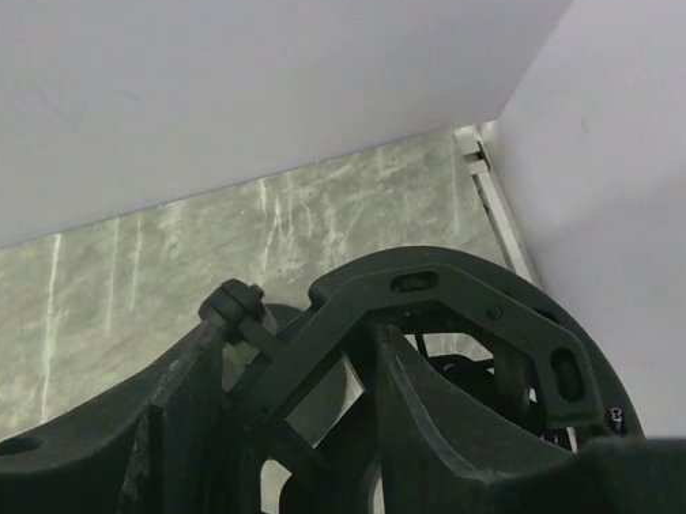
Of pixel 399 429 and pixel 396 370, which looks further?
pixel 396 370

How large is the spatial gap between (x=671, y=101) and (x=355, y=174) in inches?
9.07

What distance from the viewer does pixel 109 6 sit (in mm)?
256

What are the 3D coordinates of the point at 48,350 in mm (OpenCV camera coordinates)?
(-216, 68, 422)

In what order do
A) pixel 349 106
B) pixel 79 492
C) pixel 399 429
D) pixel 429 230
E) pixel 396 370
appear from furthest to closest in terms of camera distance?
pixel 429 230, pixel 349 106, pixel 396 370, pixel 399 429, pixel 79 492

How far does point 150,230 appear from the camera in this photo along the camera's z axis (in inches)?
17.76

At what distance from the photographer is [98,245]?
1.460 ft

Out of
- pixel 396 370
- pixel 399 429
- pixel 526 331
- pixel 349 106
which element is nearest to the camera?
pixel 399 429

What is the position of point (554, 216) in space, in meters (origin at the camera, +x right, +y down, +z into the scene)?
(0.160, -0.030, 0.455)

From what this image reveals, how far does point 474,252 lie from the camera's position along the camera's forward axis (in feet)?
1.525

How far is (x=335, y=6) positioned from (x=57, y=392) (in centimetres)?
32.3

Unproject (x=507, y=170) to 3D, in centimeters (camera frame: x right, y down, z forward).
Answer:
(13.9, -7.3, 50.9)

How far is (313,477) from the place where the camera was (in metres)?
0.136

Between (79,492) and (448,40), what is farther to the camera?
(448,40)

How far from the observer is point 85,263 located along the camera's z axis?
0.441m

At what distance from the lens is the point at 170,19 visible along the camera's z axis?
10.88 inches

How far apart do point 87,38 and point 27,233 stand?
0.216 meters

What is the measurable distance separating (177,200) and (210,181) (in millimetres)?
33

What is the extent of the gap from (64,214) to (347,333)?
346 millimetres

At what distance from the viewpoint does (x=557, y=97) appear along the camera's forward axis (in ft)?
1.348

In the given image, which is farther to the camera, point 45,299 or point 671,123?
point 45,299

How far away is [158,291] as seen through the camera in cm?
43.9

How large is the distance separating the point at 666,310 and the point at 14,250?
453 mm
